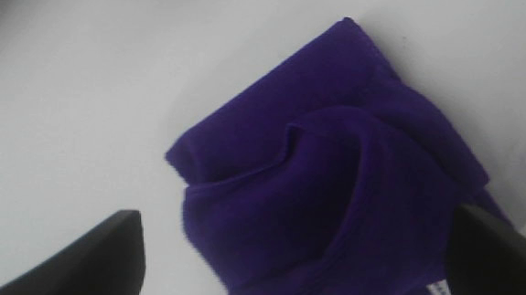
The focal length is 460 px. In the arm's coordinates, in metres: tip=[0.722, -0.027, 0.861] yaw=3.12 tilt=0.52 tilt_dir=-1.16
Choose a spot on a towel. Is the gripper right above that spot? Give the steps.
Towel: pixel (329, 221)
Where the gripper would land: (331, 213)
Error right in the image ~ -0.001 m
Error up in the image ~ -0.003 m
Image right, in the arm's axes = (cos(yaw), sin(yaw)) = (cos(3.12), sin(3.12)) = (-1.000, 0.022)
Image up, in the arm's axes = (-sin(yaw), cos(yaw)) = (-0.022, -1.000)
Move = error right * image right + error up * image up = -0.001 * (-1.000, 0.022) + (-0.003) * (-0.022, -1.000) = (0.001, 0.003) m
Goal = tip + move = (0.722, -0.027) + (0.001, 0.003) = (0.723, -0.024) m
Length of the move = sqrt(0.001**2 + 0.003**2) = 0.003 m
Lined up (within 0.02 m)? 0.003 < 0.02, so yes
